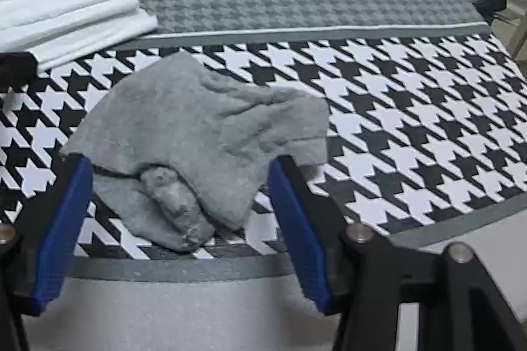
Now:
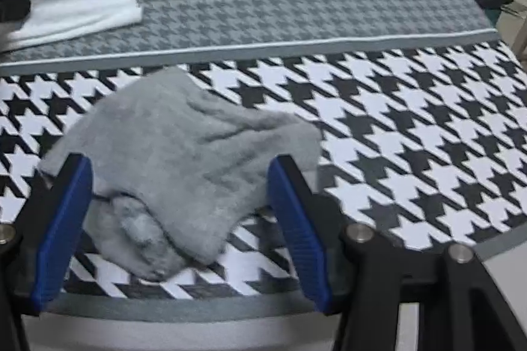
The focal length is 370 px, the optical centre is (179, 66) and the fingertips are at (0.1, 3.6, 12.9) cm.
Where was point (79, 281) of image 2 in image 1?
[103, 245]
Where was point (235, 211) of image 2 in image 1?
[255, 180]
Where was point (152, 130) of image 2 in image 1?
[176, 106]
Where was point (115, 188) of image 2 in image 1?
[146, 161]
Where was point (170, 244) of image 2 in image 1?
[202, 211]
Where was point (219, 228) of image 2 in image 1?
[243, 194]
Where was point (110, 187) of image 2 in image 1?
[140, 162]
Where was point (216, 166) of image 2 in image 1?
[235, 138]
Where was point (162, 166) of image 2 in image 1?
[189, 138]
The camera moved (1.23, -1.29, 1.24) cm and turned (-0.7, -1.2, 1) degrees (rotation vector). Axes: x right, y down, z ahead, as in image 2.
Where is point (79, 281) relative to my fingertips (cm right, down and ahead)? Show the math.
In image 1: (103, 245)
Lens distortion: too large to triangulate
Estimated depth ≈ 12.1 cm
Right of the camera ≈ -3.8 cm
Down from the camera ≈ 8.3 cm
From the fingertips = (right, down, depth) − fingertips = (-3.8, 8.3, 12.1) − (0.1, 3.6, 12.9) = (-3.9, 4.7, -0.8) cm
Would the fingertips close on that exact spot? no
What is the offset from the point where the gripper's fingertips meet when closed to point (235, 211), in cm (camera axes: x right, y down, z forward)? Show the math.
In image 1: (255, 180)
Lens distortion: too large to triangulate
Estimated depth ≈ 13.0 cm
Right of the camera ≈ 2.1 cm
Down from the camera ≈ 5.5 cm
From the fingertips = (right, down, depth) − fingertips = (2.1, 5.5, 13.0) − (0.1, 3.6, 12.9) = (2.0, 1.9, 0.1) cm
Would the fingertips close on that exact spot? maybe
